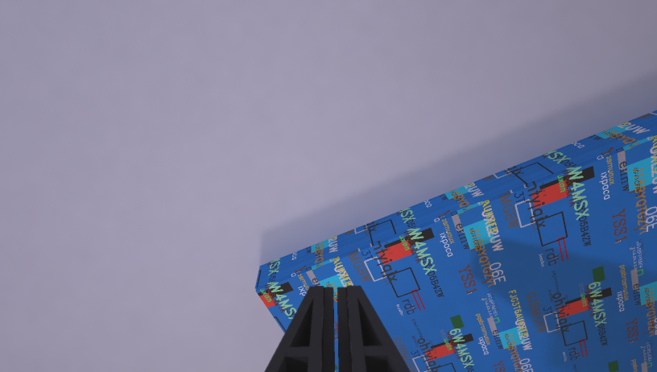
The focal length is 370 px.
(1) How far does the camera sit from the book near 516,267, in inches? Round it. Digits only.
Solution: 7
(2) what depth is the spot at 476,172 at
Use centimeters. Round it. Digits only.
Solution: 17
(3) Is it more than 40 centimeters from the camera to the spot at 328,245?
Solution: no
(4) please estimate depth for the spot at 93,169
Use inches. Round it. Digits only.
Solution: 7
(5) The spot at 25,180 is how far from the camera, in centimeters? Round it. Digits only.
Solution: 17
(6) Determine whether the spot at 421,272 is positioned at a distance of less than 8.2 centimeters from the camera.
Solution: no
